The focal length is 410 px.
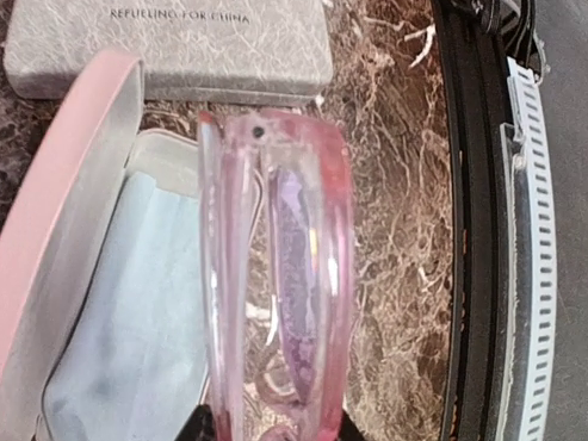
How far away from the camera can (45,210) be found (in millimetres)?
95

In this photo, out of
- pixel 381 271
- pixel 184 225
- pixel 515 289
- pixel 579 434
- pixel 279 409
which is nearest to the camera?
pixel 279 409

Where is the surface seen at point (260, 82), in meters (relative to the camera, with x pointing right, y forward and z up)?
(-0.015, 0.187, 0.065)

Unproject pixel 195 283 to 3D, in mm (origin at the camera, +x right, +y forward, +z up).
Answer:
(-46, 185, -29)

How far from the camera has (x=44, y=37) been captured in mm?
143

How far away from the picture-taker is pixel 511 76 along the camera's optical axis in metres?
0.311

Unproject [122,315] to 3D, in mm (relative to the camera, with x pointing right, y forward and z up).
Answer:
(-76, 168, -43)

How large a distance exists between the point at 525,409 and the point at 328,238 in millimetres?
298

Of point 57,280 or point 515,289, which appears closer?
point 57,280

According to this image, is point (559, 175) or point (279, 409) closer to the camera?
point (279, 409)

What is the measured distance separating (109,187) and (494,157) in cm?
26.3

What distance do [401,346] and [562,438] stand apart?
22.8 cm

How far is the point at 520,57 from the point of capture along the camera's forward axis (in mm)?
326

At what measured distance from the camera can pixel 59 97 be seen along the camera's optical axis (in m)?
0.170

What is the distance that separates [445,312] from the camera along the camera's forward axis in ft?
0.807

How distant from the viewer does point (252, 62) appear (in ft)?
0.591

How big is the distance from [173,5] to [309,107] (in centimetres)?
9.5

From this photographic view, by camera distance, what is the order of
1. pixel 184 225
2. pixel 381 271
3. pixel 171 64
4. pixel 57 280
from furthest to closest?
pixel 381 271
pixel 184 225
pixel 171 64
pixel 57 280

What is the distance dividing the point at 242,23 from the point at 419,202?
0.487 feet

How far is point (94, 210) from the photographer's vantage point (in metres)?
0.141

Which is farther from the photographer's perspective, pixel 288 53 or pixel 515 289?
pixel 515 289

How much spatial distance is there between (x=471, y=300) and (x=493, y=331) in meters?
0.033

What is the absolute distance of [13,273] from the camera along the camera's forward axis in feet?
0.294
